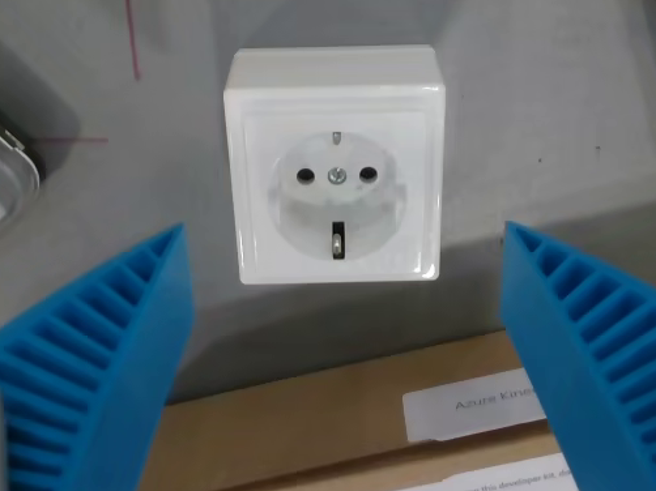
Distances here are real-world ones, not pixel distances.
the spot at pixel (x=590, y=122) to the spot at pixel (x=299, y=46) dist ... 10.0 centimeters.
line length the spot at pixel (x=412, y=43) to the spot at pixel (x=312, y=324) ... 11.2 centimeters.
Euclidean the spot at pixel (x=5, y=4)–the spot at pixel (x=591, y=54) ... 18.5 centimeters.
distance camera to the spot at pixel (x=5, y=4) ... 24.7 centimeters.
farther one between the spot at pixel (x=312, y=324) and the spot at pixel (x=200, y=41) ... The spot at pixel (x=312, y=324).
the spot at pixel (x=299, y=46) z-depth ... 25.3 centimeters.
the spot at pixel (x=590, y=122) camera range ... 26.4 centimeters.
